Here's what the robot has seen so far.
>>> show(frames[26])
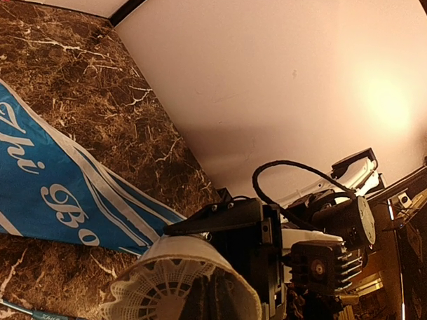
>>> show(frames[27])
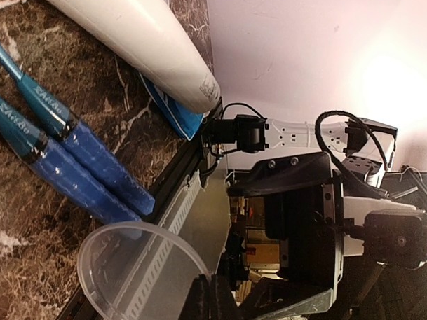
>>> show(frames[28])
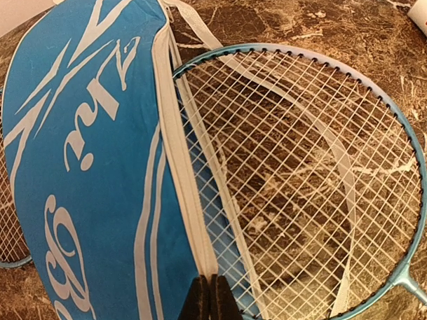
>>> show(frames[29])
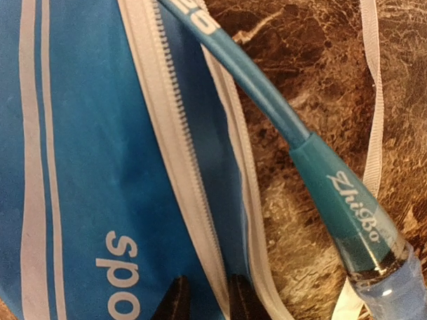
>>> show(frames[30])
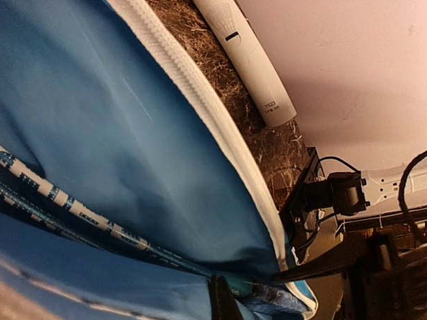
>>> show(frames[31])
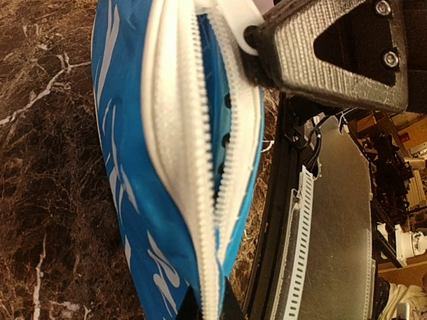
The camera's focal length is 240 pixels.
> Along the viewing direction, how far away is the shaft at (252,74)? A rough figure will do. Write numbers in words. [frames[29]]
Sixty-five millimetres
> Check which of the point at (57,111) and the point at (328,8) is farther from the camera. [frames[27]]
The point at (328,8)
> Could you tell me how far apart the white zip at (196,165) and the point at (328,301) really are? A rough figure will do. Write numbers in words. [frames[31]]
Four hundred seventy-four millimetres
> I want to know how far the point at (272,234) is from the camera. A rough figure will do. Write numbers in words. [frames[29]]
Ninety-seven millimetres
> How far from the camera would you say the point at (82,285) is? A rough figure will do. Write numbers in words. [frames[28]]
One hundred forty-four millimetres
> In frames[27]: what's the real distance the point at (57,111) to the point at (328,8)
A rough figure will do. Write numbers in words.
Seven hundred seventy-nine millimetres
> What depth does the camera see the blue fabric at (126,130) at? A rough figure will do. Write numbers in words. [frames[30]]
One hundred five millimetres
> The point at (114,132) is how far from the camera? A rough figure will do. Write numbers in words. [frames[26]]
Four hundred sixty-five millimetres
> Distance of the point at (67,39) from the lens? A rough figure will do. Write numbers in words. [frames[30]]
Eighty-one millimetres
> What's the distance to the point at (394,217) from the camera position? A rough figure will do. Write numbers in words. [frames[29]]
Ninety-eight millimetres
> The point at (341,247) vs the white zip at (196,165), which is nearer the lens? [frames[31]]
The white zip at (196,165)
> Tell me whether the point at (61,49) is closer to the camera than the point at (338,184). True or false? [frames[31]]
True
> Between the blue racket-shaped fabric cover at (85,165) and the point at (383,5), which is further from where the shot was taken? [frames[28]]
The point at (383,5)
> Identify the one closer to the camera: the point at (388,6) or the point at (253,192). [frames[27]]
The point at (253,192)
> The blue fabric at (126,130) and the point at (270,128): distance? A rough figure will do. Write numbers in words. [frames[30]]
Four hundred ten millimetres
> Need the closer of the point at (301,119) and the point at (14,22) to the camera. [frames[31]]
The point at (14,22)
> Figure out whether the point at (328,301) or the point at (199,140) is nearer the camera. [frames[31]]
The point at (199,140)
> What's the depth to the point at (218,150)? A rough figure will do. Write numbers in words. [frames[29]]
Eighty-three millimetres
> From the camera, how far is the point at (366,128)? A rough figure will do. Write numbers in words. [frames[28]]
Two hundred four millimetres
